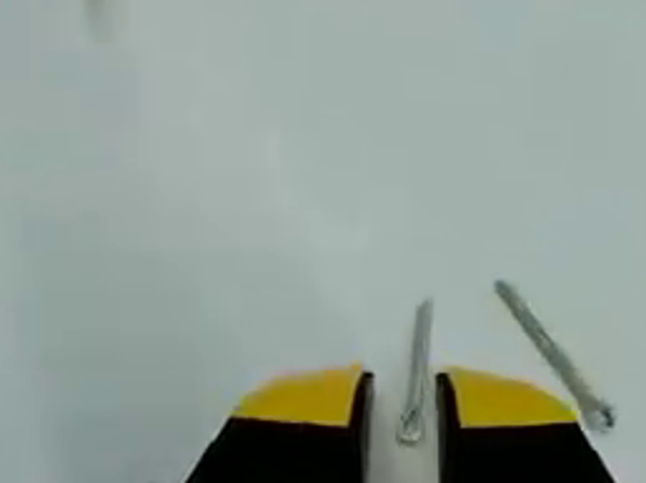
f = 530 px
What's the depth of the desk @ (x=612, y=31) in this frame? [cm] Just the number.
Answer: 19.8
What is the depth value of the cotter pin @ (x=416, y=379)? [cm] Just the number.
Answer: 13.2
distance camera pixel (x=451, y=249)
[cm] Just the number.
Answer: 15.2
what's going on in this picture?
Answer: a black and yellow gripper is over a plain pale surface, with one thin metal pin between its jaws and another off to the right.
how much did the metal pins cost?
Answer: i can't tell what they cost from a photo.
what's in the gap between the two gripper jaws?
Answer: a thin silvery metal pin is between them.
